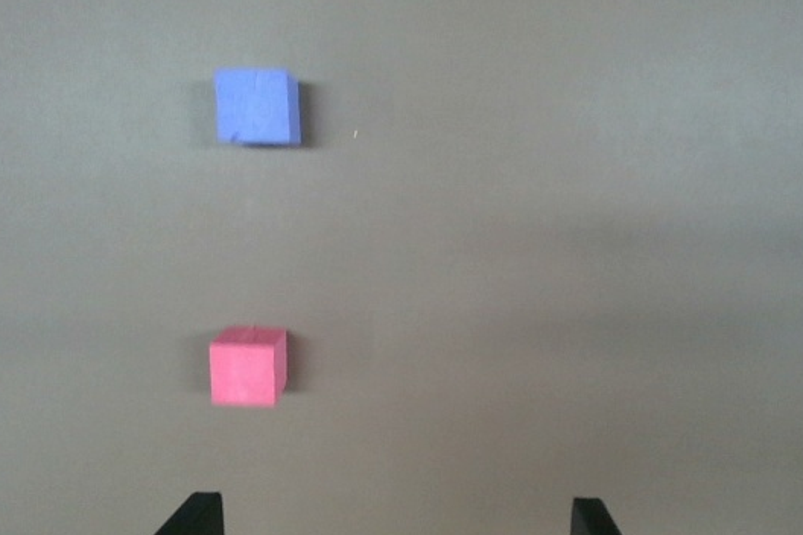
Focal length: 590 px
> To reach the pinkish-red cube seen at (x=250, y=376) from the image centre, should the gripper move towards or away from the image's left edge?
Towards.
> If the pinkish-red cube seen at (x=250, y=376) were pushed to the right in the image, would it end up nearer the photo's centre?
Yes.
